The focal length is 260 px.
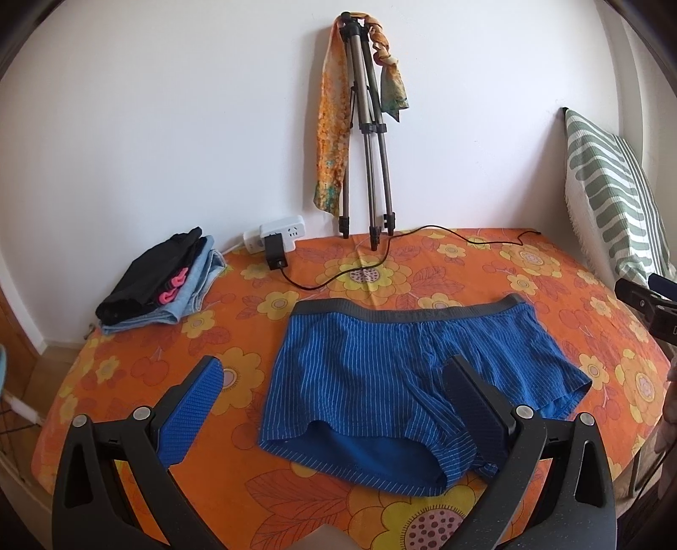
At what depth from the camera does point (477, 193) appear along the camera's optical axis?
0.582 m

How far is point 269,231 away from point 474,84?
609 millimetres

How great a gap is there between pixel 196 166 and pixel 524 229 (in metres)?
0.909

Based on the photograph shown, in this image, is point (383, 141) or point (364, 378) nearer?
point (364, 378)

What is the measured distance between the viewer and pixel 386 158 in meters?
0.507

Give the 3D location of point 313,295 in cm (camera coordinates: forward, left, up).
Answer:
(43.1, 3.5, -2.5)

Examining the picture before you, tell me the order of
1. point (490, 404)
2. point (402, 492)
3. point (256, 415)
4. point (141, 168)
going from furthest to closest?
1. point (141, 168)
2. point (256, 415)
3. point (402, 492)
4. point (490, 404)

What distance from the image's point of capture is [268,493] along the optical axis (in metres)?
0.176

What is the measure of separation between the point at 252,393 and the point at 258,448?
0.241ft

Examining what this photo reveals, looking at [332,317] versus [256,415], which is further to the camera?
[332,317]

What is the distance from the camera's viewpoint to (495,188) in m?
0.574

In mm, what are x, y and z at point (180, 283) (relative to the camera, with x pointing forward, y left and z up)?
(405, 274, -5)

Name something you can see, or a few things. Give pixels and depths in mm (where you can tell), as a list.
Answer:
- orange flowered bedsheet [486, 262]: 481 mm
- black cable [359, 268]
- power strip [281, 229]: 526 mm
- tripod [363, 126]: 418 mm

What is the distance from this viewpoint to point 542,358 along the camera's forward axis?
0.252 m

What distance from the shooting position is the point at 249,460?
0.206m

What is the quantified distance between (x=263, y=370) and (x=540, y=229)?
87.8 cm

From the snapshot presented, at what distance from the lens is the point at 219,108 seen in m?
0.432

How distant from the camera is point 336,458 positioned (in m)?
0.201
